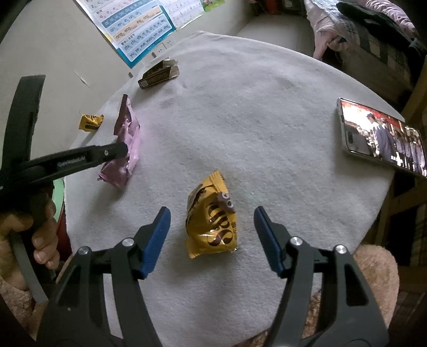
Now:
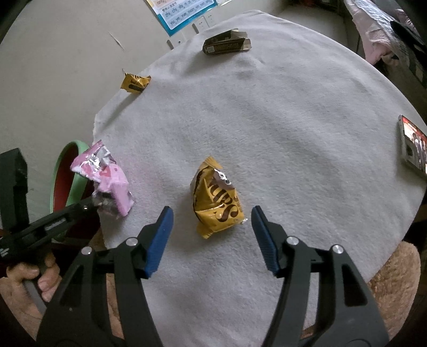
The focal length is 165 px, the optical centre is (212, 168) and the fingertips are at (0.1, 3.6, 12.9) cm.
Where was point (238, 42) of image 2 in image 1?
[166, 71]
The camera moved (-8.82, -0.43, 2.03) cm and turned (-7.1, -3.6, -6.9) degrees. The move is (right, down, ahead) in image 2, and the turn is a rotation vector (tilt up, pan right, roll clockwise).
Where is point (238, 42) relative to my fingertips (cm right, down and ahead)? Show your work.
Match in image 1: (166, 71)
Lens distortion: too large to triangulate
Depth ≈ 21.7 cm
Right of the camera ≈ 4.5 cm
Down from the camera ≈ -21.4 cm
From the fingertips = (right, down, depth) - fingertips = (4.5, -21.4, 21.7) - (0.1, 3.6, 12.9) = (4.4, -25.0, 8.8) cm
Between the fingers? no
